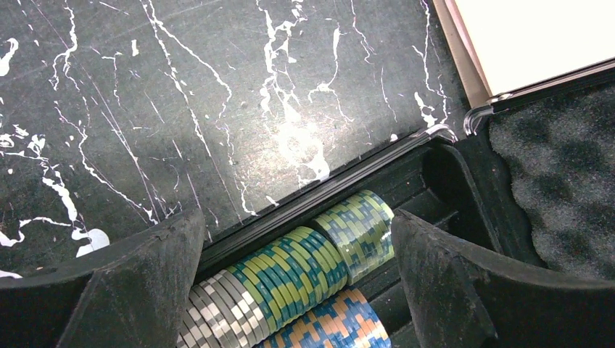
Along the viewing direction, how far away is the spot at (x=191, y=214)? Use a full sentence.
The distance between the lens and the spot at (x=191, y=214) is 131 mm.

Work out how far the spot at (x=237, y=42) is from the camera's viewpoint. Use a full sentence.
The scene depth at the spot at (x=237, y=42) is 182 mm.

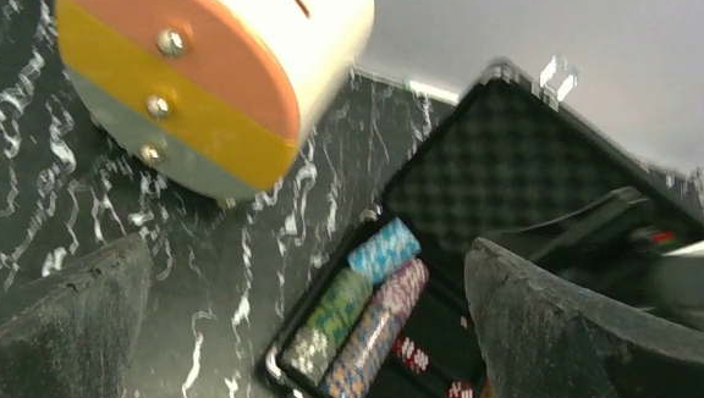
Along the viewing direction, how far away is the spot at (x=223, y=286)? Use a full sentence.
The distance between the lens and the spot at (x=223, y=286) is 516 mm.

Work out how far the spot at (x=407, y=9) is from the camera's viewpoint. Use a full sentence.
The scene depth at the spot at (x=407, y=9) is 673 mm.

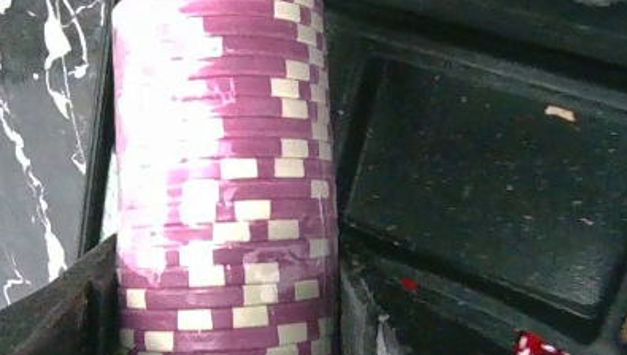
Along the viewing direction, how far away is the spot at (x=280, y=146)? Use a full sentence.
The distance between the lens and the spot at (x=280, y=146) is 111 mm.

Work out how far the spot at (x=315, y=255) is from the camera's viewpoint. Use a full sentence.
The scene depth at the spot at (x=315, y=255) is 116 mm.

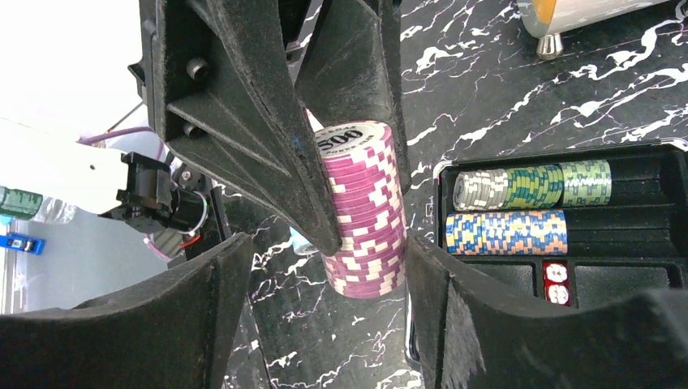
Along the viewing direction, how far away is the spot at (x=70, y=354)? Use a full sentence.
The distance between the lens and the spot at (x=70, y=354) is 52 mm.

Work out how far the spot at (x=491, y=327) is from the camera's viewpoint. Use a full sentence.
The scene depth at the spot at (x=491, y=327) is 65 mm.

